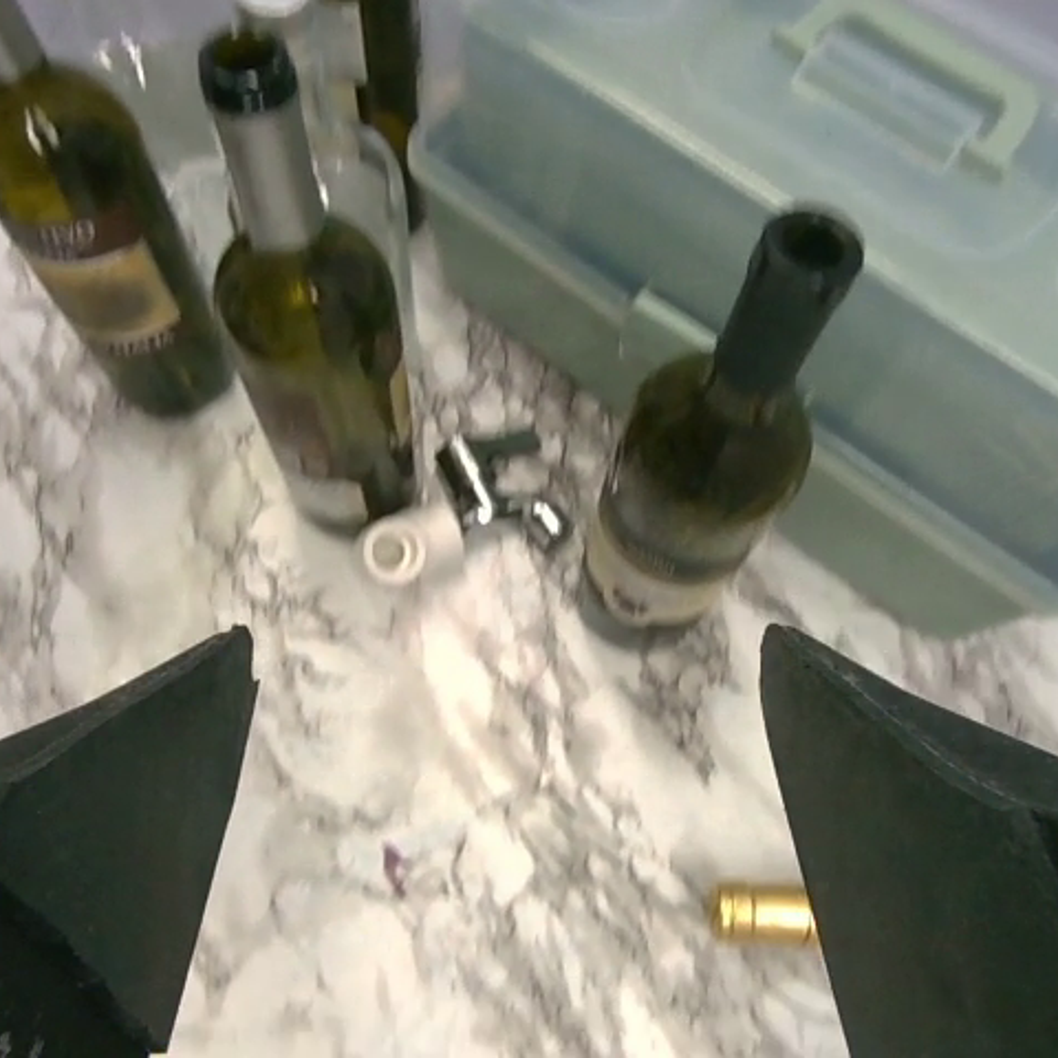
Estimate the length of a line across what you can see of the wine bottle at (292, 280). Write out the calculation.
True size ≈ 6.5 cm
Edge pixels: (220, 308), (374, 249)
Apparent size = sqrt((374 - 220)^2 + (308 - 249)^2) = 165 px
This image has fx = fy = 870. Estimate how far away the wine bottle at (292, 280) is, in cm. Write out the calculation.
Depth = focal length * true size / apparent size = 870 * 6.5 / 165 = 34.3 cm
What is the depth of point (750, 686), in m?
0.49
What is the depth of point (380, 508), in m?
0.47
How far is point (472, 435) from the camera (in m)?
0.54
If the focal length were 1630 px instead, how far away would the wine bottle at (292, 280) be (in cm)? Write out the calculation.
Depth = focal length * true size / apparent size = 1630 * 6.5 / 165 = 64.2 cm
